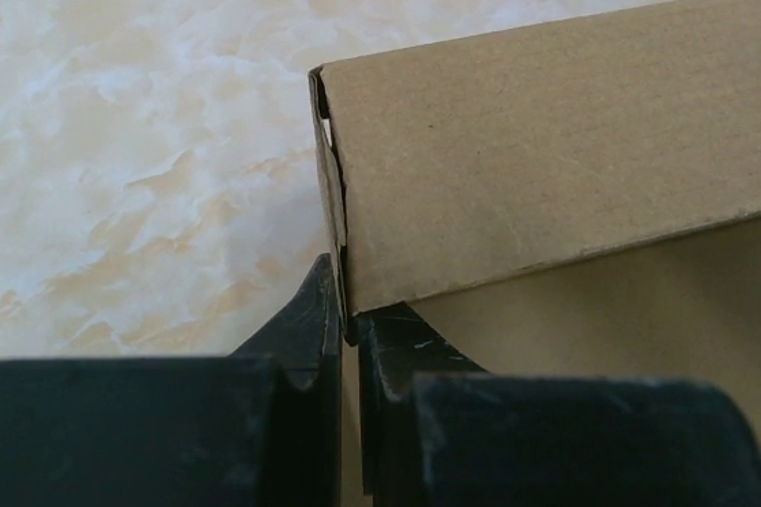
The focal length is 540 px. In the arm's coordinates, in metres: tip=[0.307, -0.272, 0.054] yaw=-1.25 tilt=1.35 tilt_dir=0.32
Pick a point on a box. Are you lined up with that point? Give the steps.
Box: pixel (558, 186)
Spot straight below the gripper: (351, 266)
Error right in the picture ≈ 0.044 m
Error up in the picture ≈ 0.003 m
Picture right, in the arm's axes = (cos(yaw), sin(yaw)) = (cos(-1.25), sin(-1.25)) = (0.315, -0.949)
Picture up, in the arm's axes = (-sin(yaw), cos(yaw)) = (0.949, 0.315)
Move = error right × picture right + error up × picture up = 0.044 × (0.315, -0.949) + 0.003 × (0.949, 0.315) = (0.017, -0.041) m
Target = tip + move = (0.307, -0.272) + (0.017, -0.041) = (0.324, -0.313) m
Length of the move = √(0.017² + (-0.041)²) = 0.044 m
Lined up (within 0.02 m)? 0.044 ≥ 0.02, so no
